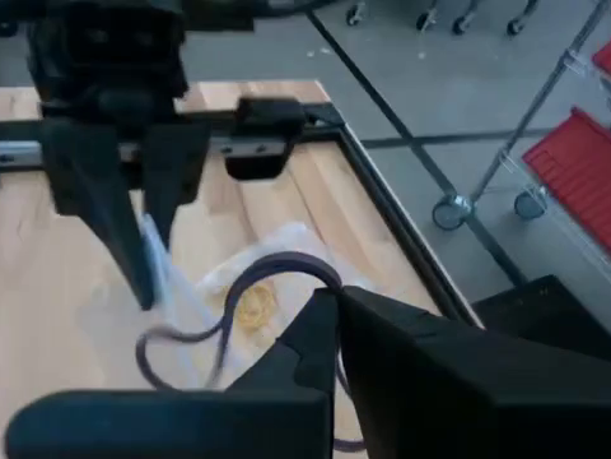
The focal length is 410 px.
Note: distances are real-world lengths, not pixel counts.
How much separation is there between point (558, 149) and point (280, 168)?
4.210 feet

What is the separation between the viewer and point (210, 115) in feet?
0.702

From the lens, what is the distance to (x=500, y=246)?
5.362 ft

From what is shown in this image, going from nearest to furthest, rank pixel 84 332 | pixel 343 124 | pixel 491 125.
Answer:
pixel 84 332 → pixel 343 124 → pixel 491 125

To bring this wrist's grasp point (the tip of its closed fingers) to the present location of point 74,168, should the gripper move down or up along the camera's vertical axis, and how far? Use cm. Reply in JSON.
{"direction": "up", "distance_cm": 4.5}

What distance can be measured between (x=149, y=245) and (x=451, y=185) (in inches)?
71.61

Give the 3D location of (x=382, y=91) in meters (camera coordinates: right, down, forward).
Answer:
(0.430, -0.775, 2.323)

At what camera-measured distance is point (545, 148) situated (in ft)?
4.214

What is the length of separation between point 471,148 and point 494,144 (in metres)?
0.166

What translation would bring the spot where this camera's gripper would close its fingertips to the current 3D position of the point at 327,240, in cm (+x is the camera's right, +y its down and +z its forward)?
(2.0, -0.5, 41.4)

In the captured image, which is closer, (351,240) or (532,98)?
(351,240)

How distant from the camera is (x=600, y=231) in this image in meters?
1.137

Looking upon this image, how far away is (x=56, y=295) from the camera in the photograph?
1.329 feet

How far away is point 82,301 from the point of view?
406 millimetres

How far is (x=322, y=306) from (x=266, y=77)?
2264 mm

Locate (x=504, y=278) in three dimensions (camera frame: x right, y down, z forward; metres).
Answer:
(0.729, 0.180, 1.521)

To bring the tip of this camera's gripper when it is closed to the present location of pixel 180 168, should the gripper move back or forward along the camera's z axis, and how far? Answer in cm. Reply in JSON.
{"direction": "forward", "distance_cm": 7.9}

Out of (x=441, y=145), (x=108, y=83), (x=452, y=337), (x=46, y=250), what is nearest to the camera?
(x=452, y=337)

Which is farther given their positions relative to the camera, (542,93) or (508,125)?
(508,125)

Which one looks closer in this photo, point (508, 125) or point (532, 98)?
point (508, 125)

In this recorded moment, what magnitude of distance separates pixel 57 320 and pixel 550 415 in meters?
0.444

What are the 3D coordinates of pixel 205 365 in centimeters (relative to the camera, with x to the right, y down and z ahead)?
(-9.5, 12.9, 38.7)

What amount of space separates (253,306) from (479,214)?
152.5cm

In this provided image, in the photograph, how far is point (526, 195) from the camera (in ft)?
5.720

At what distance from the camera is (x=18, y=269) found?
0.415 m

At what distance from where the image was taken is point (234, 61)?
2.240 meters

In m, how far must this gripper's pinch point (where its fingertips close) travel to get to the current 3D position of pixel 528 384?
0.065
